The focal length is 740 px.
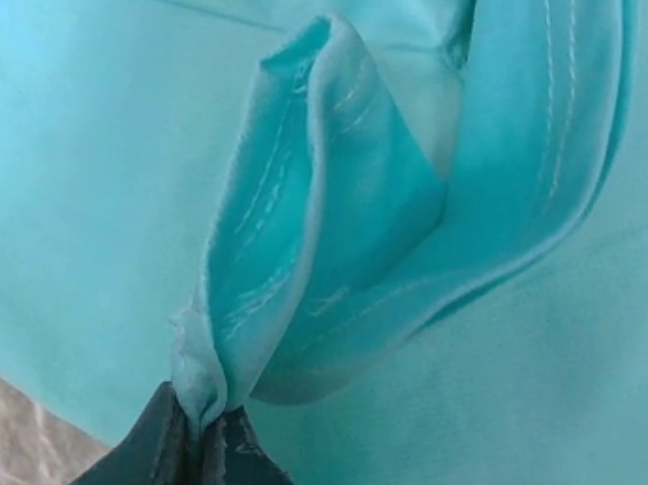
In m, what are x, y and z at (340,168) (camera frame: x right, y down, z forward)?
(0.003, -0.014, 0.143)

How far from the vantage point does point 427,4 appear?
195mm

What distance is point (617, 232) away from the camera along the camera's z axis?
0.204 m

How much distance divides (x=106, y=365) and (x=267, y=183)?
9.7 centimetres

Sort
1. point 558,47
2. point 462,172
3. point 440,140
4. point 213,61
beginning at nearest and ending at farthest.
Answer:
point 558,47, point 462,172, point 440,140, point 213,61

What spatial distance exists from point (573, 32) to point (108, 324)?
13.8cm

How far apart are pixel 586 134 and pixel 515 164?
1.8cm

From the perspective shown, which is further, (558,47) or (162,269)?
(162,269)

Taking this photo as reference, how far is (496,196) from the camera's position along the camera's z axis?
0.158 m

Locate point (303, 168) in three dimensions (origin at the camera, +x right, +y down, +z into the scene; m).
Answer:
(-0.004, -0.013, 0.137)

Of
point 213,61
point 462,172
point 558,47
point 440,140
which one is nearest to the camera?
point 558,47

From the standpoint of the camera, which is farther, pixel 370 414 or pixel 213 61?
pixel 213 61

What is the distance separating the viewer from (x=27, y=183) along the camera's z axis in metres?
0.212

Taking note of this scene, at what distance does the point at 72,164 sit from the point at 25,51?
0.038 m

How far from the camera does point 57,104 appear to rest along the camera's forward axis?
215mm

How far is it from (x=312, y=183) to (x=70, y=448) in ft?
0.388

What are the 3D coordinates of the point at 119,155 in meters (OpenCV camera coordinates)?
(-0.060, -0.025, 0.212)

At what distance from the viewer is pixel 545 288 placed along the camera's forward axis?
0.659ft

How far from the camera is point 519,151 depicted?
6.02 inches

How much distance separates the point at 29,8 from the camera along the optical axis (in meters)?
0.220

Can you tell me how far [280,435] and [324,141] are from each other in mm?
88

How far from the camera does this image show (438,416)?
19.3 centimetres

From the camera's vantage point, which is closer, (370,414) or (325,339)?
(325,339)
